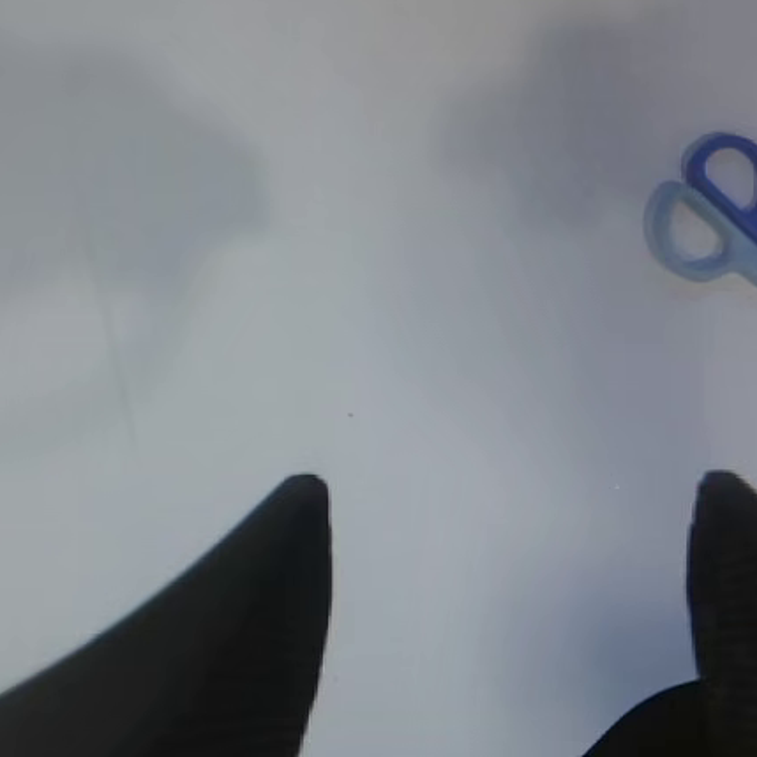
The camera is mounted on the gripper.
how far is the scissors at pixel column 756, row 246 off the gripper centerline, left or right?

right 8.5 cm

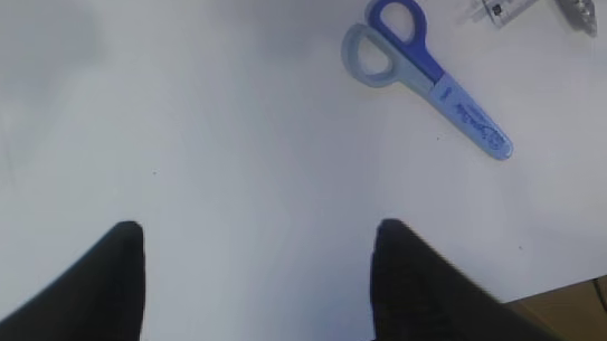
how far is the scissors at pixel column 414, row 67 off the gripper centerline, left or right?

right 8.5 cm

